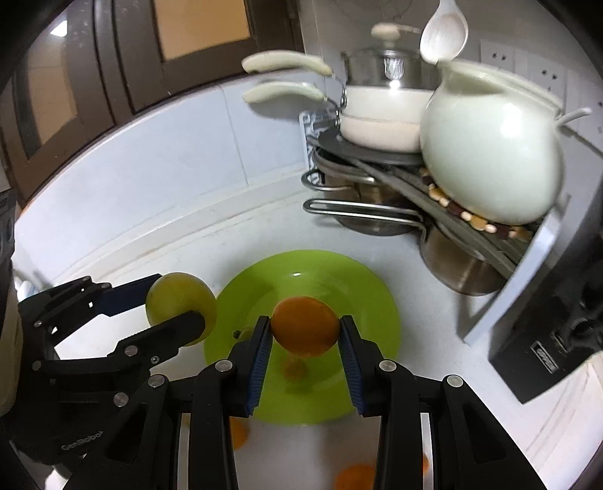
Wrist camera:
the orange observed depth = 105 millimeters.
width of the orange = 34 millimeters.
